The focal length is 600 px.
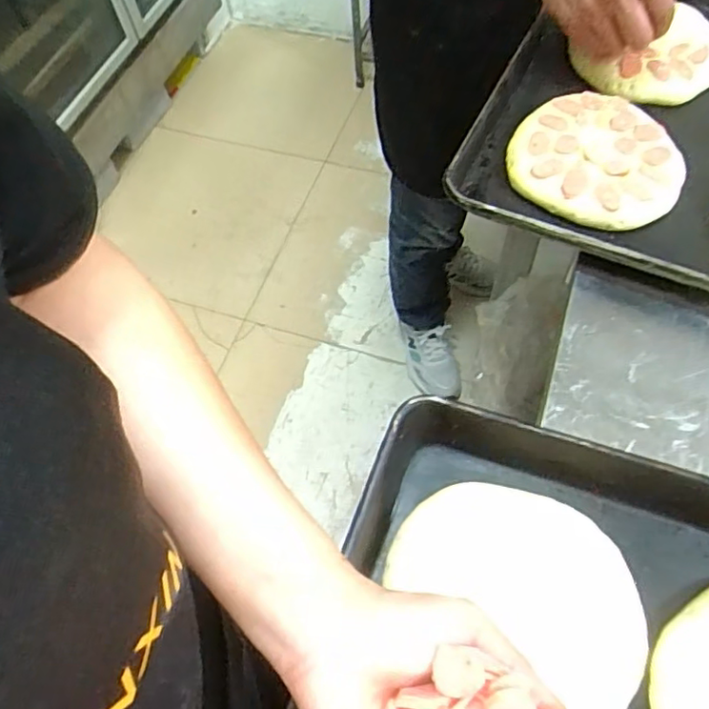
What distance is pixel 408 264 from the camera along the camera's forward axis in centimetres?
119.6

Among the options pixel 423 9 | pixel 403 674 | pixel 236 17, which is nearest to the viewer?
pixel 403 674

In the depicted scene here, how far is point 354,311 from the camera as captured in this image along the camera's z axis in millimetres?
1559

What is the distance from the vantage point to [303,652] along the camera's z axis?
24.2cm

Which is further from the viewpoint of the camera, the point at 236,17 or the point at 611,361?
the point at 236,17

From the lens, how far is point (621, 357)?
0.458 metres

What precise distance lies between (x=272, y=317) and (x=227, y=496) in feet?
4.297

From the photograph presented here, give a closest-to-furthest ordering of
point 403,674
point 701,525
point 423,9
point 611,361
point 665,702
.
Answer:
point 403,674 → point 665,702 → point 701,525 → point 611,361 → point 423,9

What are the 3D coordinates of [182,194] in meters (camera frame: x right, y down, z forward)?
(-0.523, -0.485, 1.821)

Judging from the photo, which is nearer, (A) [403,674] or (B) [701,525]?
(A) [403,674]

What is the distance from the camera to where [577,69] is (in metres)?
0.609

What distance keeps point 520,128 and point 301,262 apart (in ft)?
3.736

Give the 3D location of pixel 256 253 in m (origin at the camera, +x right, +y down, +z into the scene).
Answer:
(-0.275, -0.283, 1.685)

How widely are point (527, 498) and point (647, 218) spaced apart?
271 millimetres

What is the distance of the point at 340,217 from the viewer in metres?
1.700

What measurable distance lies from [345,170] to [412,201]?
83.7cm

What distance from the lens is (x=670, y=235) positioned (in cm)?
52.2

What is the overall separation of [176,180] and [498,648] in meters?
1.843

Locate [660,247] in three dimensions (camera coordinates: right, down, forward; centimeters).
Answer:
(26.5, -9.3, 51.8)

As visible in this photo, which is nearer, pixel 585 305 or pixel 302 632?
pixel 302 632

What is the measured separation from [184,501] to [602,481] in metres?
0.277

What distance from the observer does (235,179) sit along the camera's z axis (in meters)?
1.879

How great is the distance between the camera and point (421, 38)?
2.773ft
